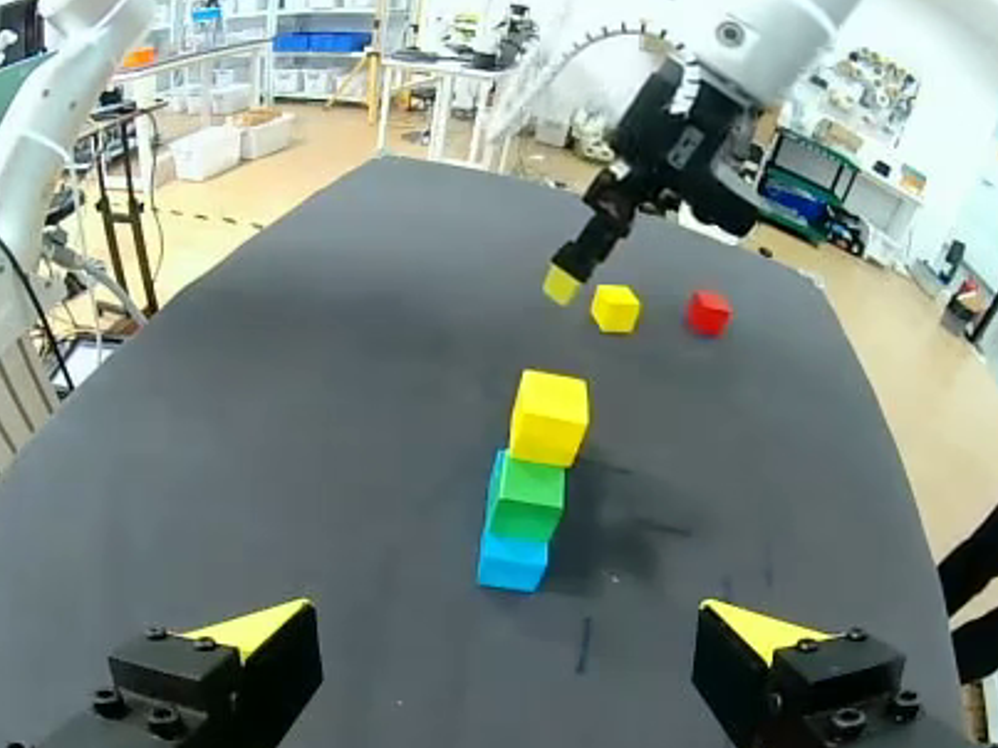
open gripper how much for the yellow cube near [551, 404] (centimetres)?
3.2 cm.
